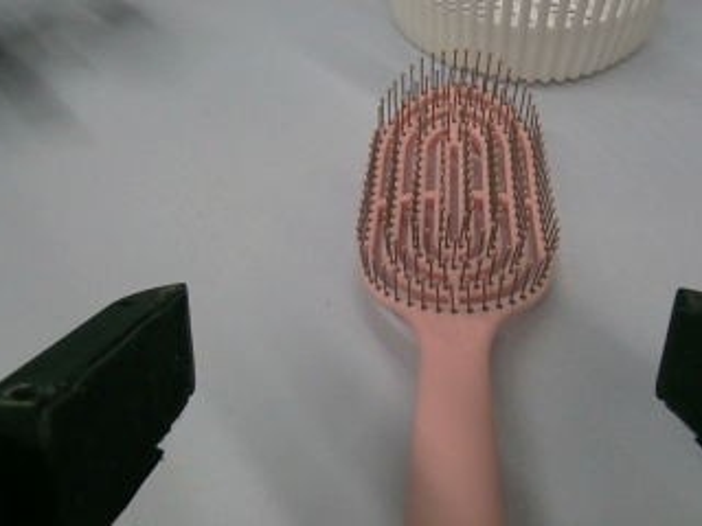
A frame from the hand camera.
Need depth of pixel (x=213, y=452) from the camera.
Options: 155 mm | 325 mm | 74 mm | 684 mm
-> 155 mm
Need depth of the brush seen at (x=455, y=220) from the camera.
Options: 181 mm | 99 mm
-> 181 mm
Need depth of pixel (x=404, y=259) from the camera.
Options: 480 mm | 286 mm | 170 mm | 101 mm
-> 170 mm
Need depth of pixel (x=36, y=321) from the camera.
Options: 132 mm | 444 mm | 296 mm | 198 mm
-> 198 mm
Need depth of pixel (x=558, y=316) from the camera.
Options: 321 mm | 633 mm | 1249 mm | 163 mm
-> 163 mm
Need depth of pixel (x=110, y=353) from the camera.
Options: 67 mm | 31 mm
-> 67 mm
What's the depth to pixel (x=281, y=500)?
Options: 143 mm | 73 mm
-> 143 mm
